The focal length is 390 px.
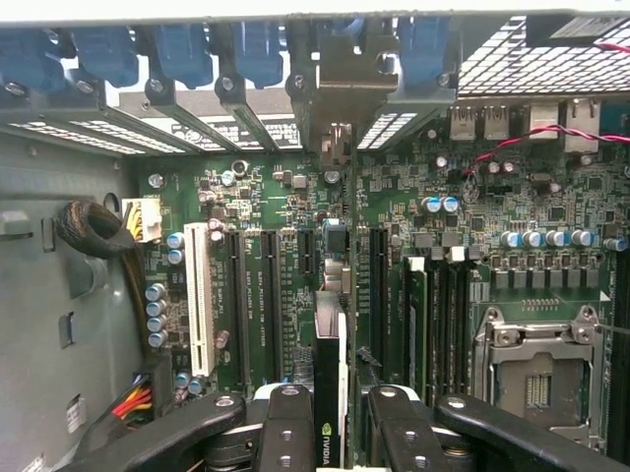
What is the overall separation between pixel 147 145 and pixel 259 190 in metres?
0.064

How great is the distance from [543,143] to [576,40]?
126 millimetres

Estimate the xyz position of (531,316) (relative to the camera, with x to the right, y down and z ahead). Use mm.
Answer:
(127, 44, 226)

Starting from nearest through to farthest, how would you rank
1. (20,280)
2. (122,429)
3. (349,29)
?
1. (349,29)
2. (20,280)
3. (122,429)

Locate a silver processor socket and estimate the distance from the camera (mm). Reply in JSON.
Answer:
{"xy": [536, 369], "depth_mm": 227}

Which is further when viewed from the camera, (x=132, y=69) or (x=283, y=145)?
(x=283, y=145)

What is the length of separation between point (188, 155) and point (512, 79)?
16.6 centimetres

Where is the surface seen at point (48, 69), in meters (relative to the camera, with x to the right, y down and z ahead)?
(-0.071, -0.046, 0.102)

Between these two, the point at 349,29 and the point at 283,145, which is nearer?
the point at 349,29

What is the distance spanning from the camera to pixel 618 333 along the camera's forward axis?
0.740 ft

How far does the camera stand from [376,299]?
22.3cm

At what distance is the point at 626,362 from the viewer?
8.95 inches

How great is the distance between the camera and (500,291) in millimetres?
225

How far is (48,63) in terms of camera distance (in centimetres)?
10.2

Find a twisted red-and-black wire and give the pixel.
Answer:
[508, 143]

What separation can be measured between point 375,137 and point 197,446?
0.137 m

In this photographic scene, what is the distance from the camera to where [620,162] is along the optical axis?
0.218 meters

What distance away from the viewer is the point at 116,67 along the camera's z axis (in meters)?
0.101

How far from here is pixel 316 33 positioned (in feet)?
0.336
